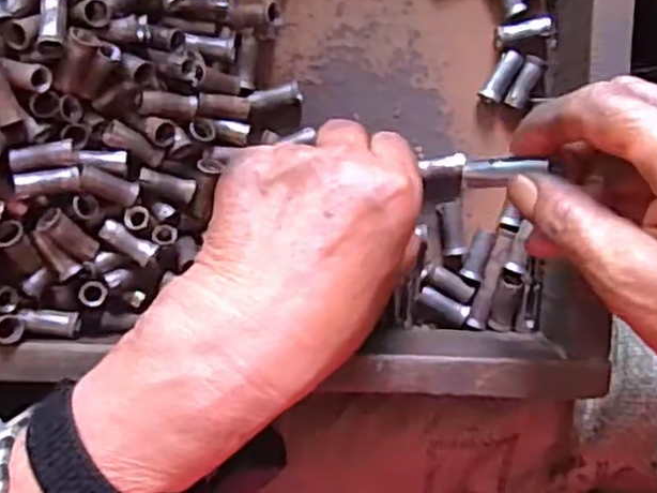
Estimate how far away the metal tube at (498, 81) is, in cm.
35.6
